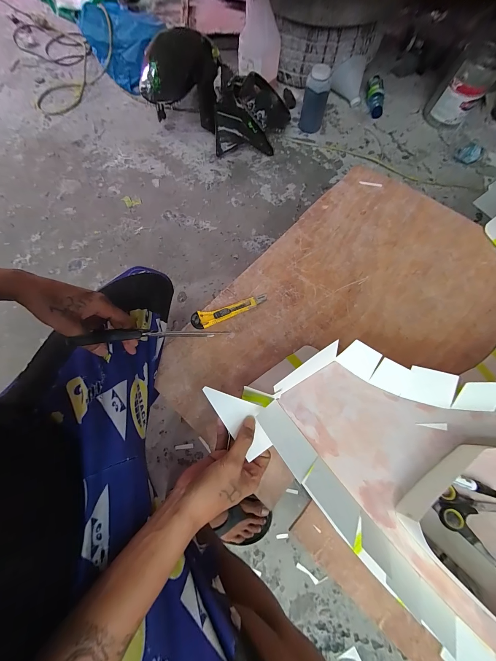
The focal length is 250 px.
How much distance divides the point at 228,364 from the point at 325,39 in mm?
1309

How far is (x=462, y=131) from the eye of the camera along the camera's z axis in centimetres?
108.9

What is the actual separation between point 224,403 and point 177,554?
6.49 inches

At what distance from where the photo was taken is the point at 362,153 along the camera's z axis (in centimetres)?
104.1

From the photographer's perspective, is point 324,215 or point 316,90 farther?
point 316,90

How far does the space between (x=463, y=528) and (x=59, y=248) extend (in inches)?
48.86

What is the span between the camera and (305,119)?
1059 mm

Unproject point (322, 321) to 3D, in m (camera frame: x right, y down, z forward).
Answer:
(0.164, -0.021, 0.554)

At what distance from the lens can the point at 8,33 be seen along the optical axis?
1.235 meters

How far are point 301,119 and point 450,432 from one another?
1247 millimetres

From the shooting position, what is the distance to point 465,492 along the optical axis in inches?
15.77

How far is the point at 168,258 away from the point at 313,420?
28.95 inches

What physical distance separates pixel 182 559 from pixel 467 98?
166.3 centimetres

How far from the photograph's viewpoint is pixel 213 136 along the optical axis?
1028 millimetres

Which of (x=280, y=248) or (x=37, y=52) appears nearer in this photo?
(x=280, y=248)

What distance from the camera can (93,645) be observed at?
0.227 meters

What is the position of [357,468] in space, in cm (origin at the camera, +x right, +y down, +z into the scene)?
(14.8, 18.8, 34.3)

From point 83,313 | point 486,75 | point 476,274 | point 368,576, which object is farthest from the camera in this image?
point 486,75

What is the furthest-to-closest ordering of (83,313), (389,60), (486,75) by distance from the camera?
(389,60) → (486,75) → (83,313)

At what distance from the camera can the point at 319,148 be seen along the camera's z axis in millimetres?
1041

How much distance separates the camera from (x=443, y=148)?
105.4 cm

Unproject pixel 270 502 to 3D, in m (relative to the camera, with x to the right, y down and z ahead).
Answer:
(0.040, 0.304, 0.448)

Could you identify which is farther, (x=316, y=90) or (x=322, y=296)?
(x=316, y=90)
